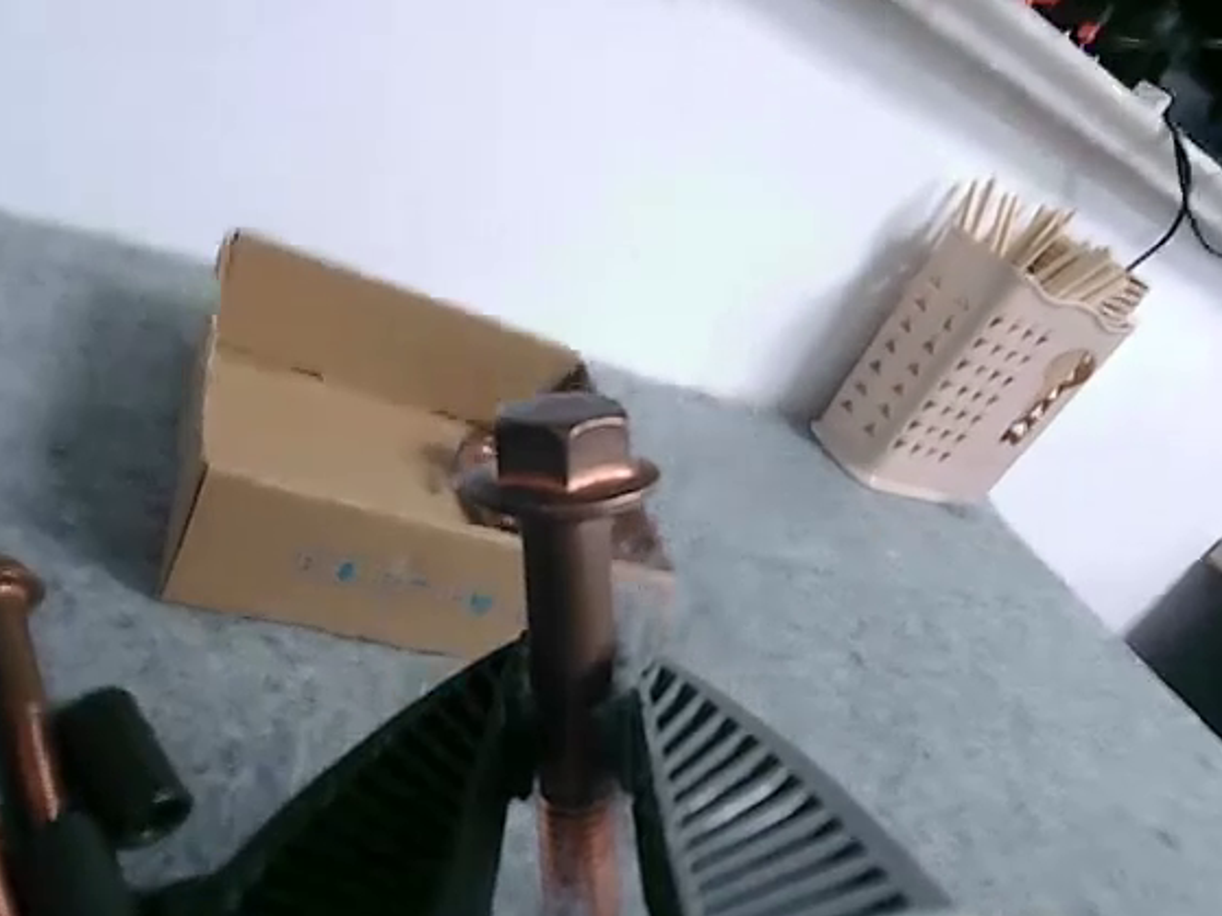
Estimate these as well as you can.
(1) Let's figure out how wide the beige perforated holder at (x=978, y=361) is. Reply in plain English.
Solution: From the image, the width of the beige perforated holder at (x=978, y=361) is estimated at 115 millimetres.
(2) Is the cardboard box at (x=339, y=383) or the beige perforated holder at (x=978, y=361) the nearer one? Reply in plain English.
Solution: Of the cardboard box at (x=339, y=383) and the beige perforated holder at (x=978, y=361), the lower depth value goes to the cardboard box.
